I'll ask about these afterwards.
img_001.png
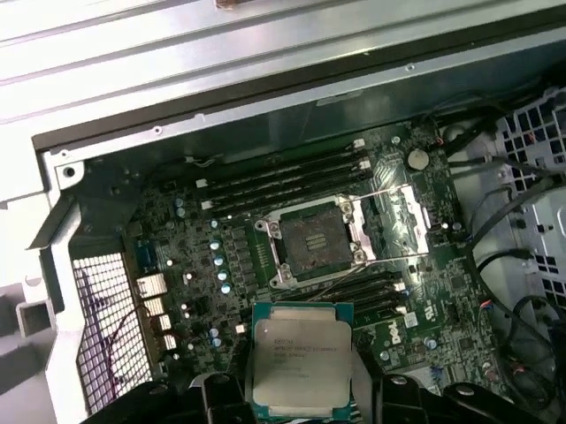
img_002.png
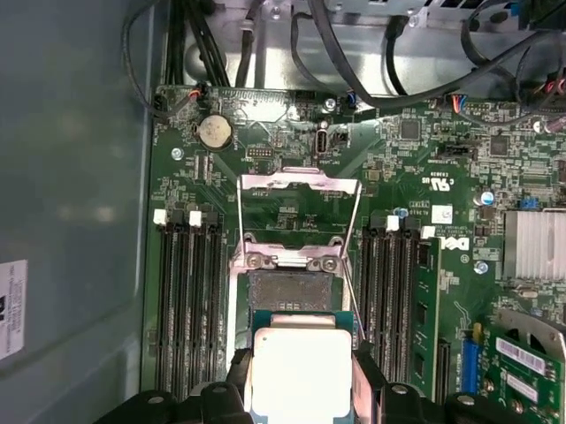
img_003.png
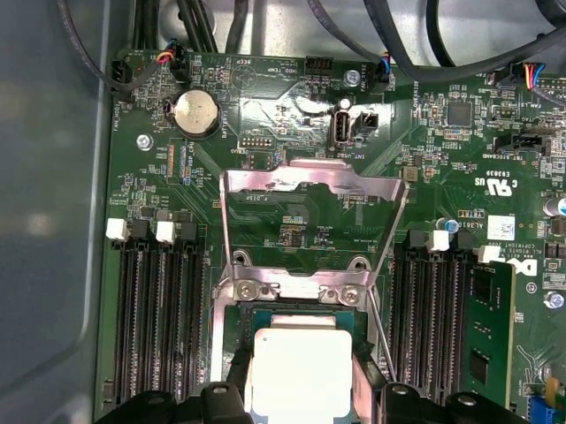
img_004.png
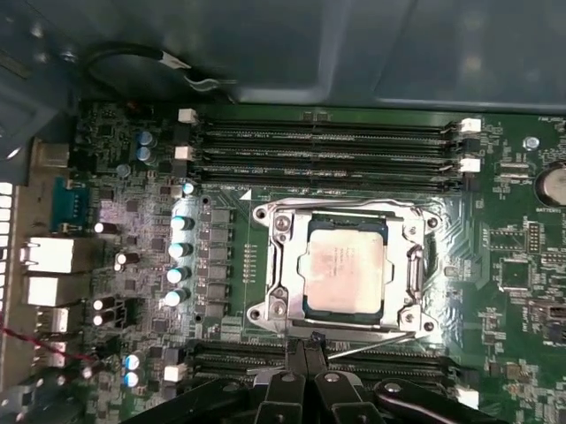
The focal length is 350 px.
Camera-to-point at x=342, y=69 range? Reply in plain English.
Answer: 16.2 centimetres, roughly.
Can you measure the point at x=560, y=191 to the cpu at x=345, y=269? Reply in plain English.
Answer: Roughly 12.2 centimetres.
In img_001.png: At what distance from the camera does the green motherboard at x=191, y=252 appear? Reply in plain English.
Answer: Depth: 32.9 centimetres.
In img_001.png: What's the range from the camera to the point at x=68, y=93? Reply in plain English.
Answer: Maybe 34.9 centimetres.
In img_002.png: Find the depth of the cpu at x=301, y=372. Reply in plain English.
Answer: About 15.1 centimetres.
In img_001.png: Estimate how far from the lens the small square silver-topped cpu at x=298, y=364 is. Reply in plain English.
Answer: Around 15.3 centimetres.
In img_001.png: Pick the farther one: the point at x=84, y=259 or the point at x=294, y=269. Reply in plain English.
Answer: That's the point at x=294, y=269.
